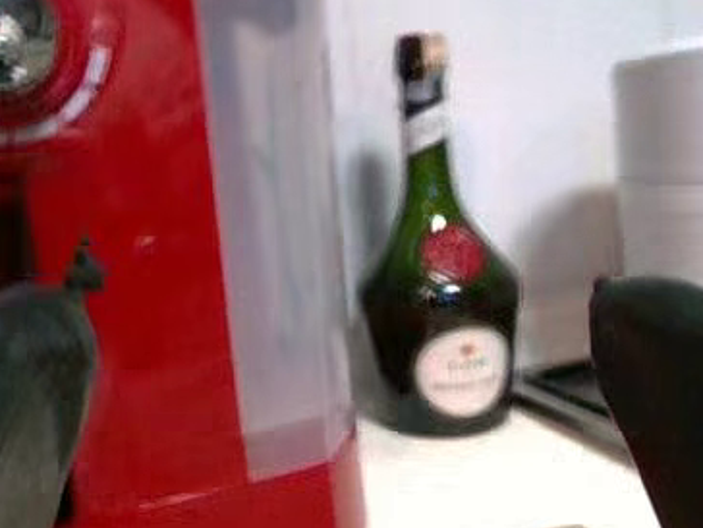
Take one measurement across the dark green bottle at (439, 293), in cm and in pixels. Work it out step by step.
True size ≈ 23.7 cm
Endpoints: (439, 35), (439, 434)
Size in pixels = 434 - 35 = 399 px
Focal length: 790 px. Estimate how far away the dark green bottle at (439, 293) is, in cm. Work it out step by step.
Distance = focal length × true size / size in pixels = 790 × 23.7 / 399 = 46.9 cm
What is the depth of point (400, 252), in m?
0.475
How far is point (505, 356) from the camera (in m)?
0.465
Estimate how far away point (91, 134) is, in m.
0.286
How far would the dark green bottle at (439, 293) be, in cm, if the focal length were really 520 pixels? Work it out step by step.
Distance = focal length × true size / size in pixels = 520 × 23.7 / 399 = 30.9 cm
